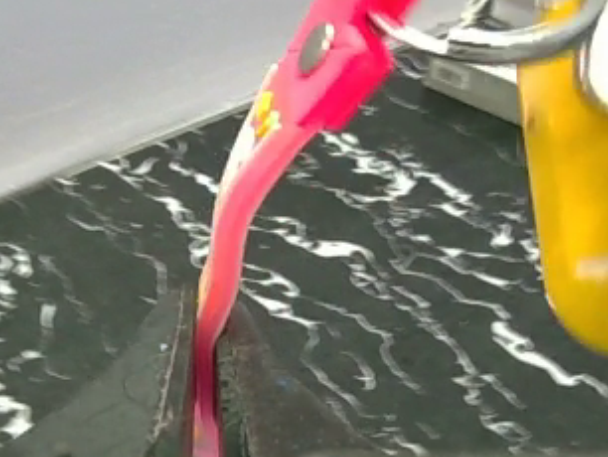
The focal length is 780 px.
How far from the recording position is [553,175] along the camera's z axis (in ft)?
0.337

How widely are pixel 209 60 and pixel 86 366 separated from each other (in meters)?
0.294

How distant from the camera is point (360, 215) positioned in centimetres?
51.1

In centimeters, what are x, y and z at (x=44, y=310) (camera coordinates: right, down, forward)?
(-14.9, 4.8, 43.6)

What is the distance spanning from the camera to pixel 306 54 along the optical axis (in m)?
0.100

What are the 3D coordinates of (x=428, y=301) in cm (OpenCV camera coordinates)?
(6.9, 4.1, 45.1)

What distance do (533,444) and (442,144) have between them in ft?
0.850

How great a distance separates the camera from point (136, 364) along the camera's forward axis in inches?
4.20

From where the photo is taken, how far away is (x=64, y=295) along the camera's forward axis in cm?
44.6

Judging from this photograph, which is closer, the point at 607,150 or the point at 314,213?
the point at 607,150

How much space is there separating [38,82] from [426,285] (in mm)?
295

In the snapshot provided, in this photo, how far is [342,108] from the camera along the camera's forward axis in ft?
0.317

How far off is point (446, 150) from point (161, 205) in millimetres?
208

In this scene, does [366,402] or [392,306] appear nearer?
[366,402]

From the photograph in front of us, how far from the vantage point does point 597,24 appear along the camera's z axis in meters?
0.099

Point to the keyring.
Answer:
[261,167]

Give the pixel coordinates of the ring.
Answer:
(469, 52)

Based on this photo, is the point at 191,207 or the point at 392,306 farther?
the point at 191,207

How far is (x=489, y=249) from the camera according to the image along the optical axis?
488 mm
